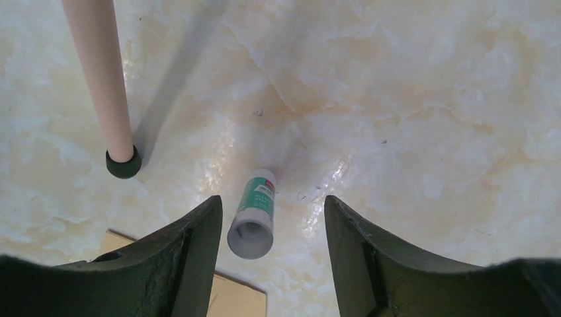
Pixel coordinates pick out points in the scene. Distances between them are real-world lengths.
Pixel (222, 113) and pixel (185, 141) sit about 3.2 cm from each other.
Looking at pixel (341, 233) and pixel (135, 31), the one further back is pixel (135, 31).
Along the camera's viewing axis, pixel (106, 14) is 8.7 cm out.
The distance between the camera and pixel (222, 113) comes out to 18.9 cm.
